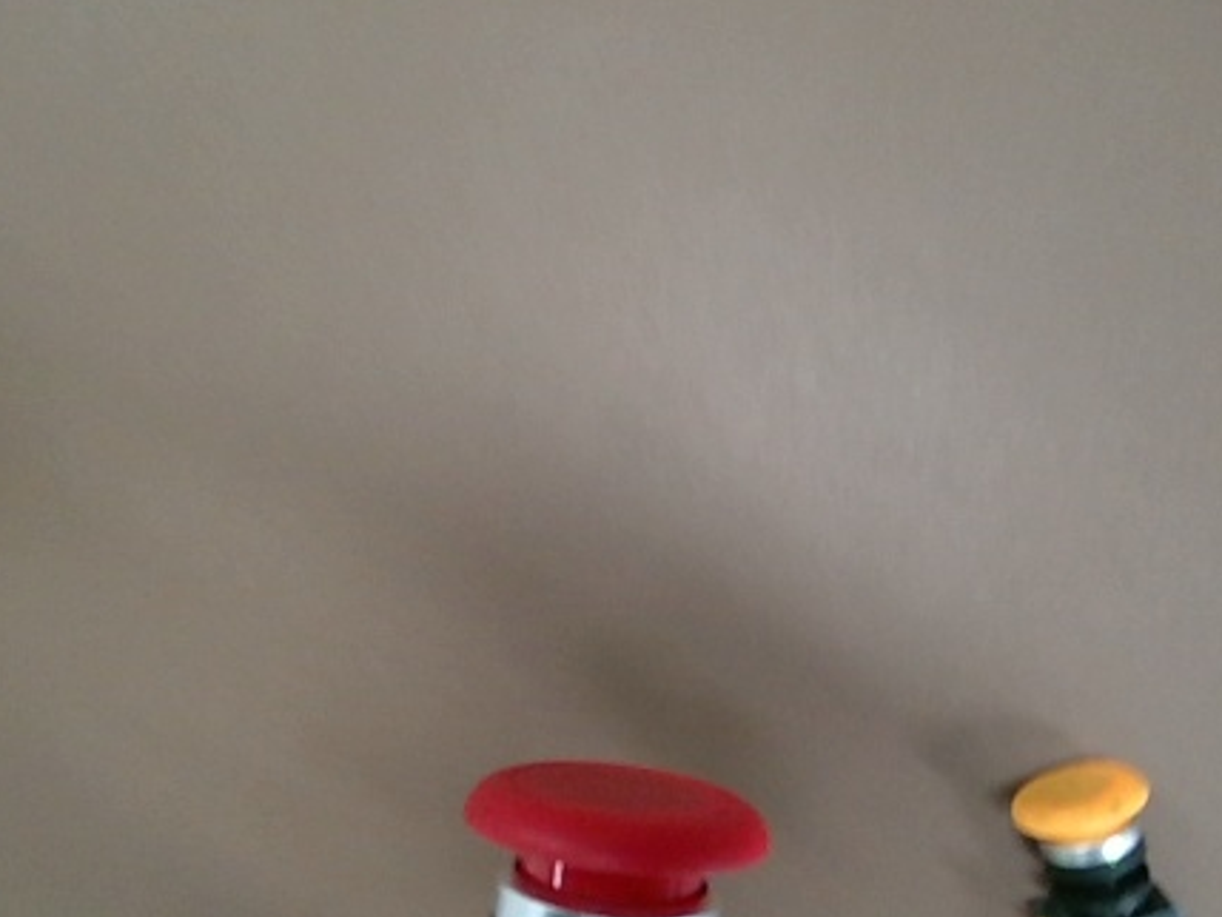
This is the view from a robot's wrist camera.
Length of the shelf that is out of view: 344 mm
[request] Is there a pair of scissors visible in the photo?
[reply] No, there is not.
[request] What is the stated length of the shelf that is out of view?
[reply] 344 mm
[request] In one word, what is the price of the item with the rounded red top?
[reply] Unknown
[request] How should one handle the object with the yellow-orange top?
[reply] Grasp it gently and keep it steady.
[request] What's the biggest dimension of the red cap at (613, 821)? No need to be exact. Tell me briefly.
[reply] 4 cm end to end.
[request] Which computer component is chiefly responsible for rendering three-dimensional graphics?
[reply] The graphics processing unit (GPU).
